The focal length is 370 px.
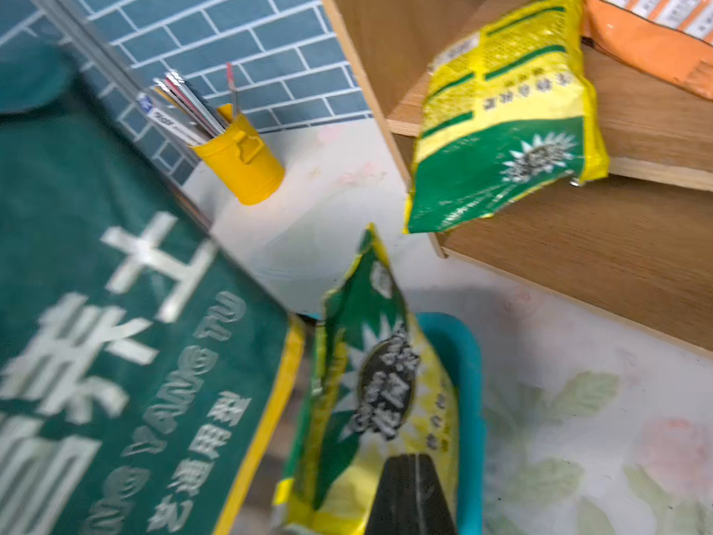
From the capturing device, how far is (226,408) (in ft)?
0.526

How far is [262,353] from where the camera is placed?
16.7 centimetres

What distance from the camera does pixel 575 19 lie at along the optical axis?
0.193 metres

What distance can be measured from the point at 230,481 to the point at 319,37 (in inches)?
22.21

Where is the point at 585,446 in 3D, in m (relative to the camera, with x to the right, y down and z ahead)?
(0.168, 0.122, 0.258)

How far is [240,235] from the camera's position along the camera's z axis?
0.606m

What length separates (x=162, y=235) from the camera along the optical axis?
0.144 m

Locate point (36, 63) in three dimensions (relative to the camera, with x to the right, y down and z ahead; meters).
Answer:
(-0.096, -0.058, 0.124)

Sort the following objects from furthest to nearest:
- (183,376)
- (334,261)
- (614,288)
1. (334,261)
2. (614,288)
3. (183,376)

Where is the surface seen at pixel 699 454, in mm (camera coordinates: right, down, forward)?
(229, 116, 227)

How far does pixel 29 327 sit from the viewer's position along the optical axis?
0.417ft

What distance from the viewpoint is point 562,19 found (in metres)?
0.191

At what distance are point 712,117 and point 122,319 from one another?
266 mm

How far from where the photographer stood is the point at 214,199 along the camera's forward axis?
709 millimetres

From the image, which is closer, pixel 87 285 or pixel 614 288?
pixel 87 285

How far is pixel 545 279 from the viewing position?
0.317 meters

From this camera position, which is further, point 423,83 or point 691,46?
point 423,83

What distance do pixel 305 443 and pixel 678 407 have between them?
27.5 centimetres

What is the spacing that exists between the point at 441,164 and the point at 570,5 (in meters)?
0.111

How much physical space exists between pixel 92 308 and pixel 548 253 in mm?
332

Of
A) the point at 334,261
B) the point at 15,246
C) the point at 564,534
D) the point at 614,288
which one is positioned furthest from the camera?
the point at 334,261

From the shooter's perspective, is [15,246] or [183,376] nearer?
[15,246]

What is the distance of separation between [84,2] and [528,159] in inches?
31.66
